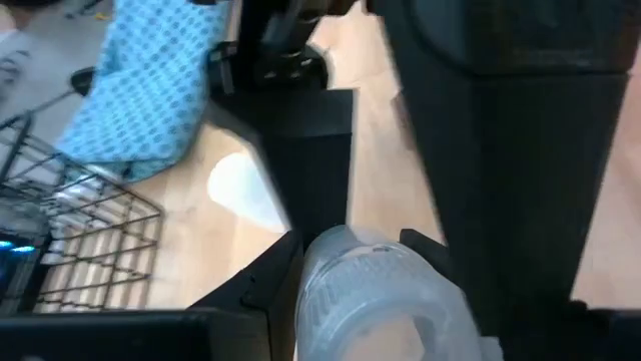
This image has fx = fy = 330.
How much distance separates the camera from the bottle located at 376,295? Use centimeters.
About 6.9 centimeters from the camera.
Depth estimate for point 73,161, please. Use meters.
The depth is 0.328 meters.
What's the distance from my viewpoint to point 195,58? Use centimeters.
Its depth is about 34.0 centimeters.
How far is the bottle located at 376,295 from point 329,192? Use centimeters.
The distance is about 5.6 centimeters.
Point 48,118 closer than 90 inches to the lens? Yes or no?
no
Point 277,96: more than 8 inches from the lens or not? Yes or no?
no
